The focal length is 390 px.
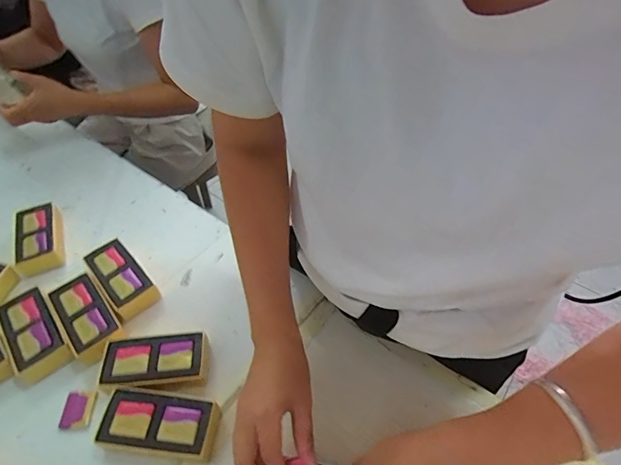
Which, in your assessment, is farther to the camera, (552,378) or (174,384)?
(174,384)

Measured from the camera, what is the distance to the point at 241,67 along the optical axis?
27.9cm

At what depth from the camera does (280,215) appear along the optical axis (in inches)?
15.60

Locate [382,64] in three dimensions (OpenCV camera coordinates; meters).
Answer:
(0.038, -0.090, 0.211)

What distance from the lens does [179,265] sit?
56.6cm

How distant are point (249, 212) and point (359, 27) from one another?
21.3 cm

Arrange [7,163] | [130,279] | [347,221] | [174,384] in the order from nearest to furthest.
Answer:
[347,221]
[174,384]
[130,279]
[7,163]

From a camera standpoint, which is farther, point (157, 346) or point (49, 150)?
point (49, 150)

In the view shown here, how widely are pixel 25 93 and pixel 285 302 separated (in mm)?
678

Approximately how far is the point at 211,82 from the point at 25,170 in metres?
0.616

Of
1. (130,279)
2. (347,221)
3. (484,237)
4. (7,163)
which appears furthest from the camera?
(7,163)

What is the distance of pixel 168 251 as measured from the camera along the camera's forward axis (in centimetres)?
58.8

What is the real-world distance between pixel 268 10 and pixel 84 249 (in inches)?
20.10

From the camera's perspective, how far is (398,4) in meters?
0.193

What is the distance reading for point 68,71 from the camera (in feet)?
4.123

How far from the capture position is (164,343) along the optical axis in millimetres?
458

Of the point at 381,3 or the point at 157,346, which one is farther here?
the point at 157,346

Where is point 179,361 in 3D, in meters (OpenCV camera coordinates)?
(-0.149, 0.146, 0.443)

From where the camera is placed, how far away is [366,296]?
1.179 feet

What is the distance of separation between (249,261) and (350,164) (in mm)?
168

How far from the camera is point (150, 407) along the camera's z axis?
16.16 inches

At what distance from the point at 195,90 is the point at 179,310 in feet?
1.005

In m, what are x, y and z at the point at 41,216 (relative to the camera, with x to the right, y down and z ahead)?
(-0.415, -0.025, 0.596)
